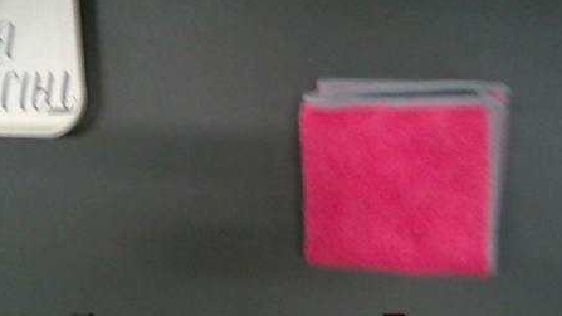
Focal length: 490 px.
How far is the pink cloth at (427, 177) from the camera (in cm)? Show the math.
Real size ≈ 12.4 cm
Endpoints: (301, 174), (501, 179)
Size in pixels = √((501 - 301)² + (179 - 174)²) = 200 px
Distance from the camera = focal length · real size / size in pixels = 490 · 12.4 / 200 = 30.4 cm
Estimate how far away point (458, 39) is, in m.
0.296
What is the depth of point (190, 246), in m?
0.368
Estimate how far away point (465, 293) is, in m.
0.325
